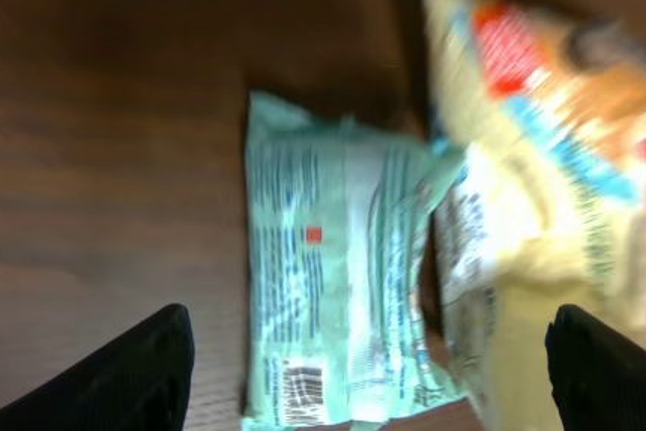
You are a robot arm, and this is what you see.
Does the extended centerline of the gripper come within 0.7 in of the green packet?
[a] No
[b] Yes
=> b
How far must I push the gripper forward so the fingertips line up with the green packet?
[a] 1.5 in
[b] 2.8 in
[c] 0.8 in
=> b
